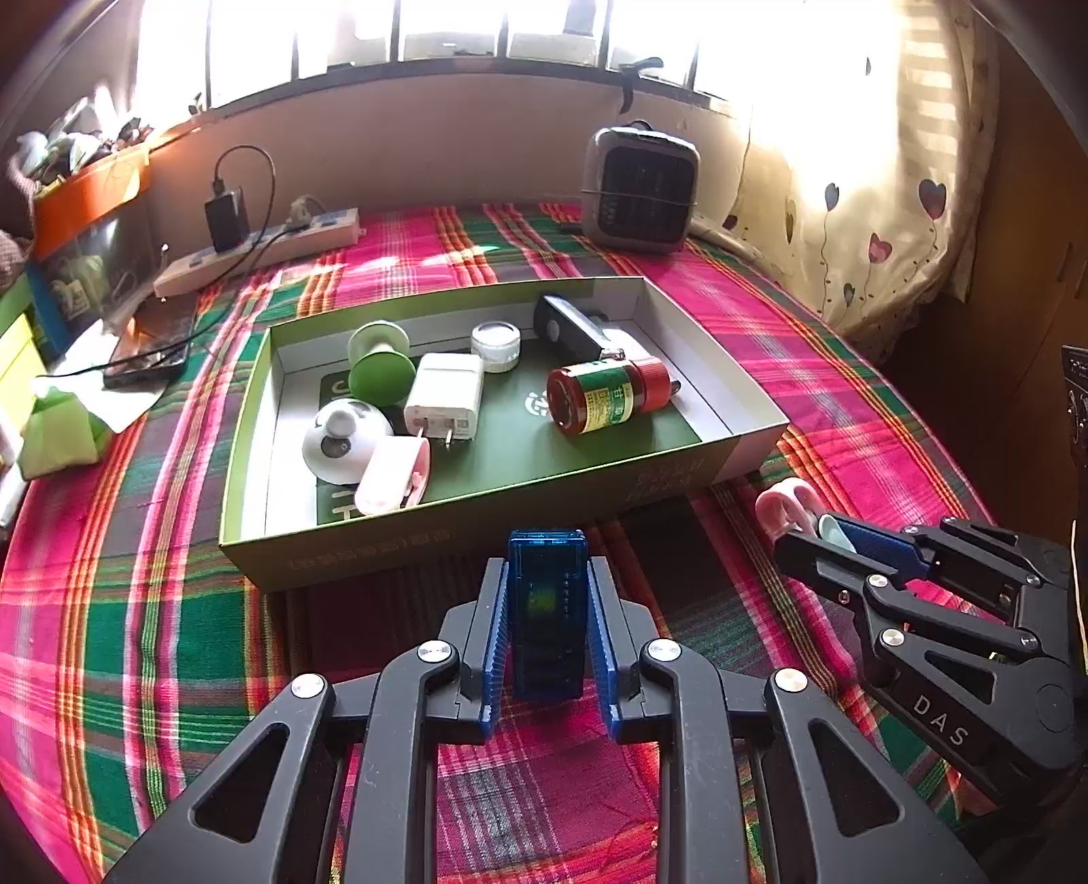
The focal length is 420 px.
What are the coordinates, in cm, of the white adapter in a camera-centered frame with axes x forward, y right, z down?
(17.9, -4.4, -2.7)
